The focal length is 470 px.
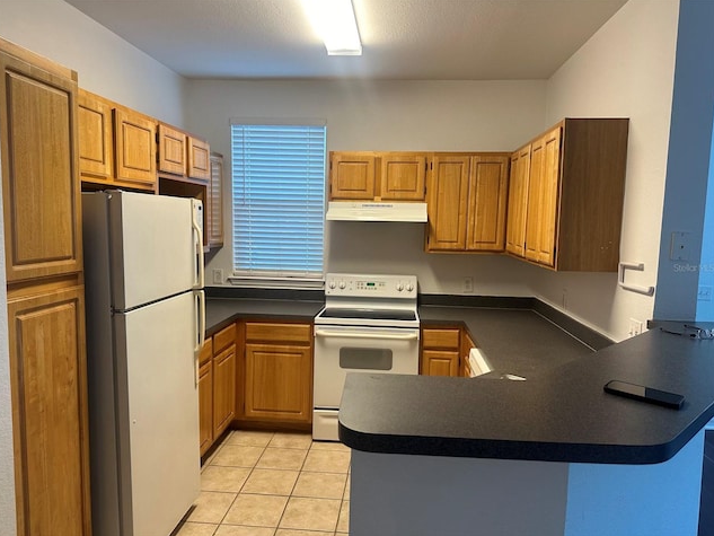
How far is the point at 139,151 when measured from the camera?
249 centimetres

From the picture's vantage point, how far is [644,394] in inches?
45.5

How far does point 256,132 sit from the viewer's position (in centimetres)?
378

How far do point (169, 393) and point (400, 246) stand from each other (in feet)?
7.03

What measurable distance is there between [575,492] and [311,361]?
2.46 m

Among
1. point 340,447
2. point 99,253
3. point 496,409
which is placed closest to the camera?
point 496,409

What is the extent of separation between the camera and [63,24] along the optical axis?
239 cm

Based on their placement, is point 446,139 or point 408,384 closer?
point 408,384

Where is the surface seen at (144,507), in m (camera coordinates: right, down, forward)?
(-0.91, 1.02, 2.00)

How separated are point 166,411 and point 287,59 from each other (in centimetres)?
234

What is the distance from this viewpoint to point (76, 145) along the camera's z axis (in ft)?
5.47

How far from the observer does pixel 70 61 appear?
245 centimetres

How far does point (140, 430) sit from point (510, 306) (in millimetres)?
2780

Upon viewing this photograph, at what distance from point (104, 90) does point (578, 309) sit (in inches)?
121

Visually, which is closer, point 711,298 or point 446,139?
point 711,298

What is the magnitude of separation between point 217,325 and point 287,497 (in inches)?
43.0

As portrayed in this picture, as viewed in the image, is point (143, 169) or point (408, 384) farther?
point (143, 169)

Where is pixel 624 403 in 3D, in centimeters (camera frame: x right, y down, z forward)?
(65, 33, 115)

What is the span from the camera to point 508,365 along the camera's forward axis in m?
2.21

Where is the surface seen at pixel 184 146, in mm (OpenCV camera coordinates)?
(-1100, -777, 2981)

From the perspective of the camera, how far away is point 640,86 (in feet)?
6.78

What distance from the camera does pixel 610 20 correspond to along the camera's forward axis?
2380 mm

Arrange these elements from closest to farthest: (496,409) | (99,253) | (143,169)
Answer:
(496,409) < (99,253) < (143,169)
